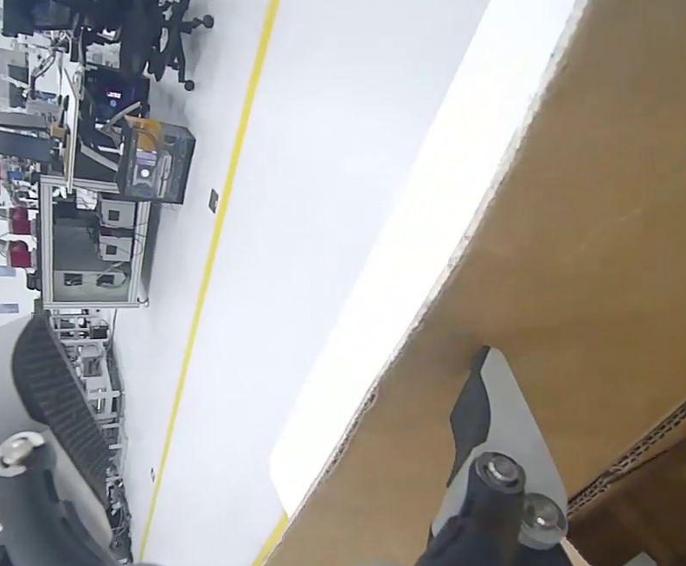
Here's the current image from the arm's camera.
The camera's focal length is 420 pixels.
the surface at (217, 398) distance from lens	2.25 meters
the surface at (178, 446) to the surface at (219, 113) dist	2.20 meters
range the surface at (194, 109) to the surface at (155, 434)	2.50 meters
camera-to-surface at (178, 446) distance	2.73 meters
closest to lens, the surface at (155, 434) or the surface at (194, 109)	the surface at (194, 109)
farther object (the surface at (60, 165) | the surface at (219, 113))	the surface at (60, 165)
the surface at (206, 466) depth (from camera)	2.34 meters
